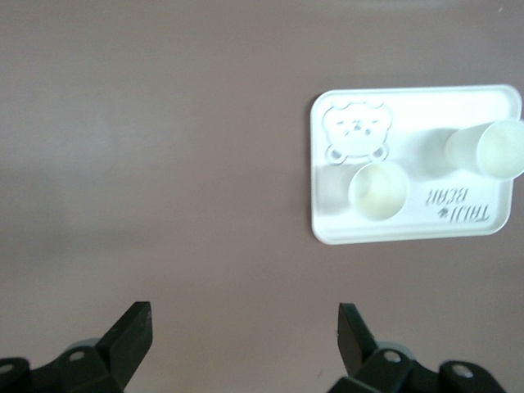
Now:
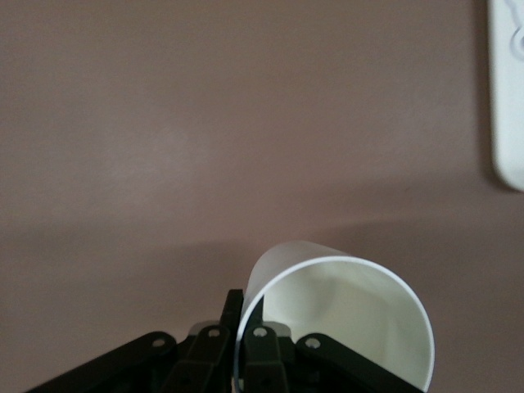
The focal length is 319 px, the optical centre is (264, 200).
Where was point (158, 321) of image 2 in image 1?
[104, 314]
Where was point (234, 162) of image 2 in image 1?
[153, 217]
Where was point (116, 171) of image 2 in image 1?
[73, 220]
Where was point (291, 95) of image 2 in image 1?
[189, 177]
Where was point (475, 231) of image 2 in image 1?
[303, 263]
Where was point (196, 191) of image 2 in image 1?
[128, 235]
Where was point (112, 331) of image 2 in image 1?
[73, 321]
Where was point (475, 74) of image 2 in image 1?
[305, 169]
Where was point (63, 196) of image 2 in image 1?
[36, 235]
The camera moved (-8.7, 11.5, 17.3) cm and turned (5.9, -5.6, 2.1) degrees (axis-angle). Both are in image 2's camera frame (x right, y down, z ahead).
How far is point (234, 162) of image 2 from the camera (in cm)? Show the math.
Match in image 1: (153, 217)
Lens distortion: small
Without the rotation = (153, 217) rotated by (-5.9, 5.6, -2.1) degrees = (187, 253)
Shift in y = 253 − 162 = 91 px
Pixels from centre = 253 − 200 = 53 px
Depth = (focal length × move down − pixels from centre × move ahead) / shift = (319 × 11.5 − 53 × 17.3) / 91 = (3668.5 − 916.9) / 91 = 2751.6 / 91 = 30.2 cm
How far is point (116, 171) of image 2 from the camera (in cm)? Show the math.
Match in image 1: (73, 220)
Lens distortion: small
Without the rotation = (73, 220) rotated by (-5.9, 5.6, -2.1) degrees = (112, 258)
Shift in y = 258 − 171 = 87 px
Pixels from centre = 258 − 200 = 58 px
Depth = (focal length × move down − pixels from centre × move ahead) / shift = (319 × 11.5 − 58 × 17.3) / 87 = (3668.5 − 1003.4) / 87 = 2665.1 / 87 = 30.6 cm
